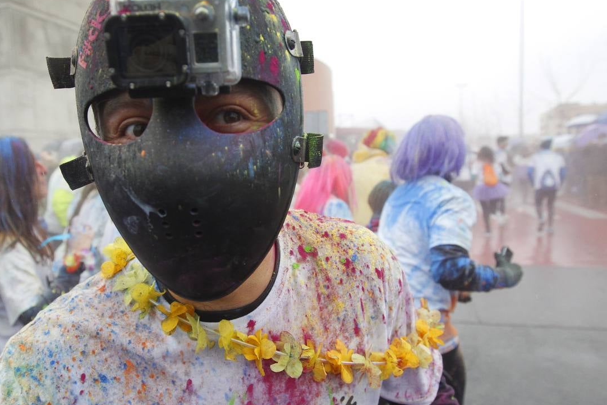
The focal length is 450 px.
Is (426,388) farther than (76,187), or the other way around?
(426,388)

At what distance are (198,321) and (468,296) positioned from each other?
2239 millimetres

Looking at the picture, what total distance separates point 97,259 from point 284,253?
86.8 inches

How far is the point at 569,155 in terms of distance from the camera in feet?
54.6

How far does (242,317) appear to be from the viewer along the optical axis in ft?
3.44

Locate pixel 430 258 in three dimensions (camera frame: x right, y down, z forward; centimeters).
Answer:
(71, 32, 256)

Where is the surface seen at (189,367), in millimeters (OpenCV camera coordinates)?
(-256, 372, 989)

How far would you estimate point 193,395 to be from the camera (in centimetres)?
98

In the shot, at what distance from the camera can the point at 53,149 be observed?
24.3 ft

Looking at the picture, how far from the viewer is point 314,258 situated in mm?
1226

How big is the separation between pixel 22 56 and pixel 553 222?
1293 centimetres

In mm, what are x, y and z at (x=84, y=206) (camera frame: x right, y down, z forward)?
(-1596, 33, 3187)

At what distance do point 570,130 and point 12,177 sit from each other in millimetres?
23578

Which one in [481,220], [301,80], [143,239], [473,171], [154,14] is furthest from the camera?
[473,171]

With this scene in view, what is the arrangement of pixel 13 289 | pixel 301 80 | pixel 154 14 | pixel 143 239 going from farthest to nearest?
pixel 13 289 > pixel 301 80 > pixel 143 239 > pixel 154 14

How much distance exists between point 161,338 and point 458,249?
5.92 feet

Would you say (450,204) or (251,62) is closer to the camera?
(251,62)

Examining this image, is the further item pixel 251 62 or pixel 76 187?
pixel 76 187

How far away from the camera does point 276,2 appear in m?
1.11

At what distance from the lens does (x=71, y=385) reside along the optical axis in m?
0.93

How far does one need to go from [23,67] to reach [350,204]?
10.0 m

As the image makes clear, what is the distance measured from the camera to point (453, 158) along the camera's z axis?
2775 mm

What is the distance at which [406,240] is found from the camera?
2.65 metres
